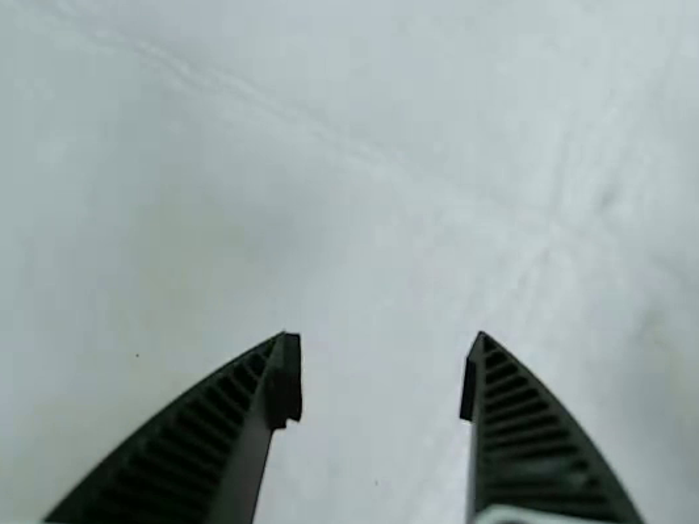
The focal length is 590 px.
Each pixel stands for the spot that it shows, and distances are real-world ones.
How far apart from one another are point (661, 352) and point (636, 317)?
15 millimetres

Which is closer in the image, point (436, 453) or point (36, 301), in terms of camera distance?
point (436, 453)

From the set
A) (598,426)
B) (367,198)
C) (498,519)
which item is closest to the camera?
(498,519)

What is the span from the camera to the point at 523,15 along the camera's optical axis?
26.2cm

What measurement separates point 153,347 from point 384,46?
0.165 m

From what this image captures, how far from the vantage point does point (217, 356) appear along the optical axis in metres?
0.238

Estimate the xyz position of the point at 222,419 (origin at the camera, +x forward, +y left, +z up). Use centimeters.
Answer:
(10.3, 2.2, -2.8)

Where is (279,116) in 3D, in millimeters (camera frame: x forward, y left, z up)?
(264, 31, 65)

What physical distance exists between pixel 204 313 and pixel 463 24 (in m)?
0.169

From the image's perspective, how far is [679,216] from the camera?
23.2 centimetres

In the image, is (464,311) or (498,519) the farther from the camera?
(464,311)

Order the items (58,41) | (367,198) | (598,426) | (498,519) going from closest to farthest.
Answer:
(498,519) → (598,426) → (367,198) → (58,41)

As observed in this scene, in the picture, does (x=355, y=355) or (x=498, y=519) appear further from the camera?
(x=355, y=355)

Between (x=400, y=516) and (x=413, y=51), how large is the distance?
191 mm

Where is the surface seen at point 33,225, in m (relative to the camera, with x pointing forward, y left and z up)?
(0.264, 0.142, 0.017)

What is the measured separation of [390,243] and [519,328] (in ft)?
0.196

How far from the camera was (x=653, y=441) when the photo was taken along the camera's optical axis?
21.2cm

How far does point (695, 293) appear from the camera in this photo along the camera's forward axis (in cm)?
22.3

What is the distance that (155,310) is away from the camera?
0.247m

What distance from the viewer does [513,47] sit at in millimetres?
259

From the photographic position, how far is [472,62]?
259 mm

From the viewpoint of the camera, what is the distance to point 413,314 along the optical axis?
0.765ft

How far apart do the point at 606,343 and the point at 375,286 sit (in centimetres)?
8.8
